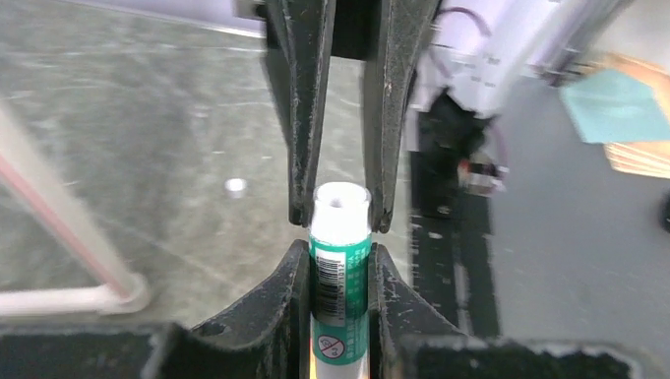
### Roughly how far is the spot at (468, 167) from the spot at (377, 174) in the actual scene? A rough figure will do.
~58 centimetres.

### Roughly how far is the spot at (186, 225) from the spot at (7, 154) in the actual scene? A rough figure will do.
~32 centimetres.

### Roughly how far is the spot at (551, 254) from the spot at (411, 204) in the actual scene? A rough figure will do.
~22 centimetres.

